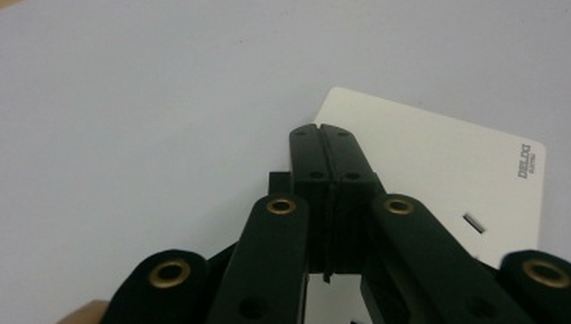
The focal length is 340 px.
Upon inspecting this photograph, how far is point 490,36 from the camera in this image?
19.3cm

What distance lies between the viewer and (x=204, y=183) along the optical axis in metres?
0.161

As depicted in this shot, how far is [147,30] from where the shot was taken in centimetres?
22.7

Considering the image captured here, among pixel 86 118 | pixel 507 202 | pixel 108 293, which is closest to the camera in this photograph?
pixel 507 202

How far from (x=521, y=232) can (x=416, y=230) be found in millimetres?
68

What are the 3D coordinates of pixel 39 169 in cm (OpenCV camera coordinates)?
(-12.5, 0.4, 17.5)

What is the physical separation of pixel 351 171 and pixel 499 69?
0.466 ft

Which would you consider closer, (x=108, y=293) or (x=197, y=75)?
(x=108, y=293)

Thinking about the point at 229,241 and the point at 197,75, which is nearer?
the point at 229,241

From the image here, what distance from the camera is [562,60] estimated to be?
7.02 inches

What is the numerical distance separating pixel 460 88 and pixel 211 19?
0.159 meters

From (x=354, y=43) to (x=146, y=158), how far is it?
5.26 inches

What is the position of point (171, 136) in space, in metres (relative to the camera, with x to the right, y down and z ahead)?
(-0.059, -0.013, 0.178)

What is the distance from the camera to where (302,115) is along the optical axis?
0.177 meters

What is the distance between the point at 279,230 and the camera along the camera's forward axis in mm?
70

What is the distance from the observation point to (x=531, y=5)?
20.3 cm

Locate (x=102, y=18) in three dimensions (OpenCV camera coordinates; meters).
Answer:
(-0.127, -0.100, 0.240)

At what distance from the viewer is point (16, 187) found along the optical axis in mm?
171

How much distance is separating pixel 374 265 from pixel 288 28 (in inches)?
6.82

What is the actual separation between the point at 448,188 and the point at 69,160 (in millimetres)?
179

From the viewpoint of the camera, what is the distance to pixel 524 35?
191 millimetres

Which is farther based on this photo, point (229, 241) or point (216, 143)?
point (216, 143)

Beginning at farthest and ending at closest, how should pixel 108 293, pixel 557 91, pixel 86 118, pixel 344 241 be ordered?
pixel 86 118, pixel 557 91, pixel 108 293, pixel 344 241
